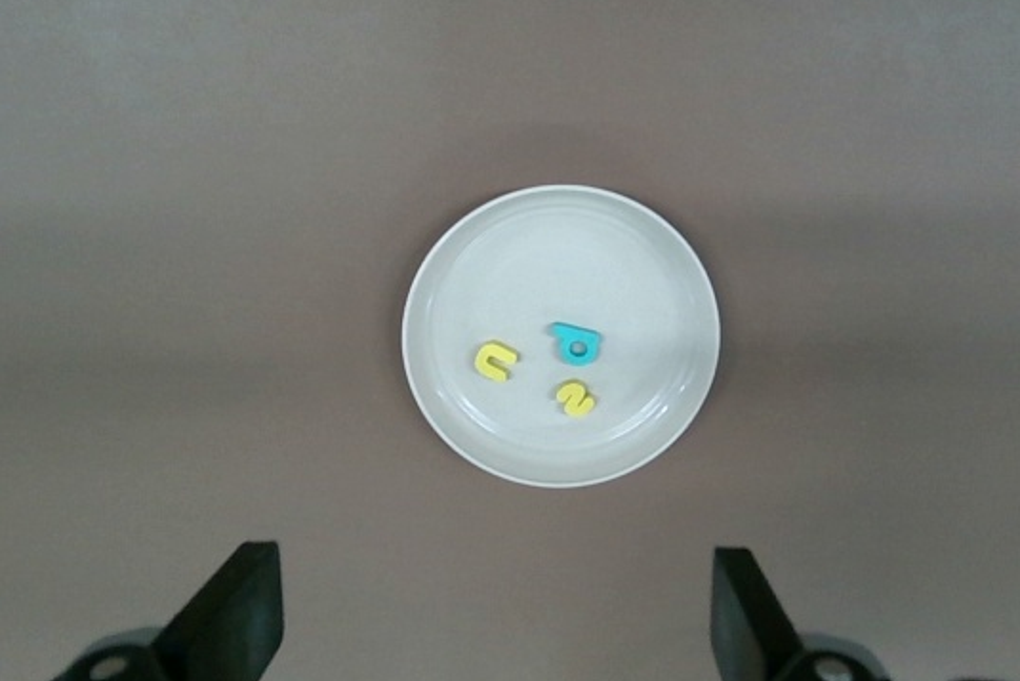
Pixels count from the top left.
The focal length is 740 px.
1. What does the plate at (x=561, y=325) measure across?
Something like 0.197 meters.
